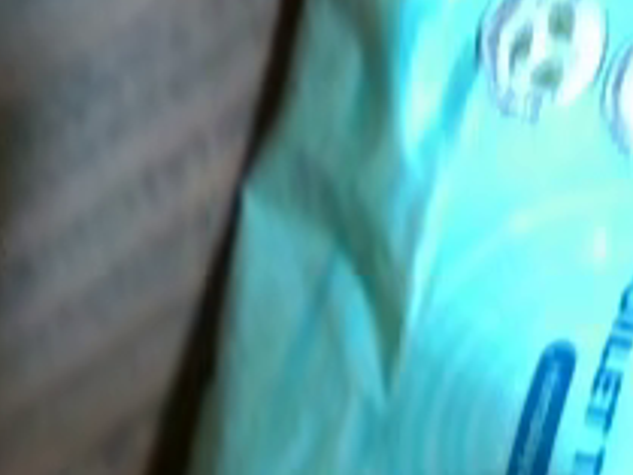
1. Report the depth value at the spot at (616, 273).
10.3 cm
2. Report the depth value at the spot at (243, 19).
10.6 cm
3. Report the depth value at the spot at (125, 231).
10.4 cm
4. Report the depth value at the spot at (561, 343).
10.2 cm
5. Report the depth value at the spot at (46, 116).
9.8 cm
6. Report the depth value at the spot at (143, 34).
10.1 cm
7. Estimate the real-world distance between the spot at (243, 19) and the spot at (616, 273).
4.7 cm
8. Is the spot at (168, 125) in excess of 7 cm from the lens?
yes
